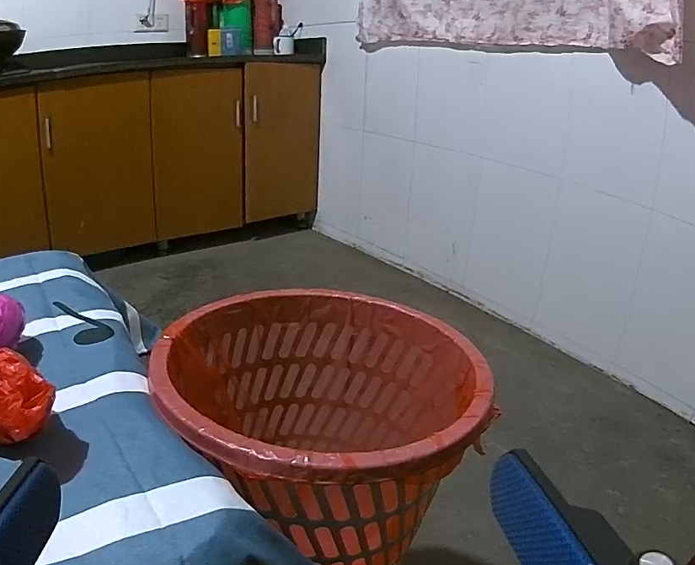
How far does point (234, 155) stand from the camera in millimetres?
1959

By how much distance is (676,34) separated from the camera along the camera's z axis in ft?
2.97

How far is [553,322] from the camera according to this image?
4.849 feet

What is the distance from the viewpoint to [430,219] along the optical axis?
1.80 meters

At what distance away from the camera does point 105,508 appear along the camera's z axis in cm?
24.0

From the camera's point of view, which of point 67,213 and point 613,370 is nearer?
point 613,370

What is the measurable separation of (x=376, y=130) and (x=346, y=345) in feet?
4.96

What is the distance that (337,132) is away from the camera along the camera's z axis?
208.9 centimetres

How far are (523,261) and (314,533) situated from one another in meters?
1.33

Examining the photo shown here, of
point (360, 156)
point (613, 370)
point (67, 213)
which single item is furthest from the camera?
point (360, 156)

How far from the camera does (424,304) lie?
1696 mm

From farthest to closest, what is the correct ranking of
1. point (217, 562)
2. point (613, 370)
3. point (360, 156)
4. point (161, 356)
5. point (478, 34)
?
point (360, 156), point (478, 34), point (613, 370), point (161, 356), point (217, 562)

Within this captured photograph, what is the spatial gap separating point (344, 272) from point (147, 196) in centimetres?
78.3

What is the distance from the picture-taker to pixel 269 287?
1746mm

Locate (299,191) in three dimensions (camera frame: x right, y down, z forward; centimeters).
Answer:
(-20.2, -39.0, 221.2)

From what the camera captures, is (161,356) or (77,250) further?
(77,250)

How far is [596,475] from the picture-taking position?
0.97 meters

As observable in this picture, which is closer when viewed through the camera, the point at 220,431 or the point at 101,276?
the point at 220,431

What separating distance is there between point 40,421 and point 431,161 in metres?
1.62

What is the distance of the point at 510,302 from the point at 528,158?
0.45 metres

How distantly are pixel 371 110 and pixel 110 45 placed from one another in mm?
1190

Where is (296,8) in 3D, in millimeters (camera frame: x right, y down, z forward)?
(-196, -1237, 2106)

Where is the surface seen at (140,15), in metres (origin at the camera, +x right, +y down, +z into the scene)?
(-0.892, -1.225, 1.995)
